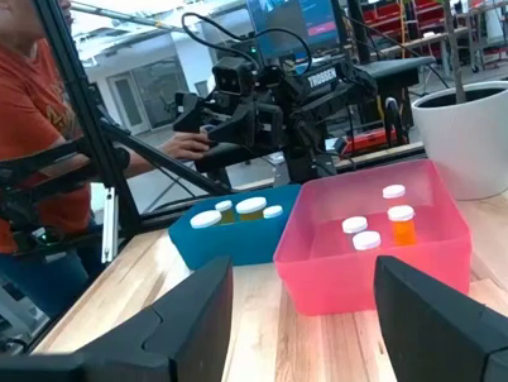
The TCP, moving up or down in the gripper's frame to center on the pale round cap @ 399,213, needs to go 12.2 centimetres down.
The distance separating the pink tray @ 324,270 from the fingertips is 30.7 centimetres.
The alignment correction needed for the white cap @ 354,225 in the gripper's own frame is 9.7 centimetres right and 13.4 centimetres down.
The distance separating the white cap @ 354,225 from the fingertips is 35.5 centimetres.
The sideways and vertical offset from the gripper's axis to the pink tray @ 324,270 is 5.6 centimetres right and 15.7 centimetres down.
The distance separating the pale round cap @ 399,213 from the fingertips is 37.3 centimetres.
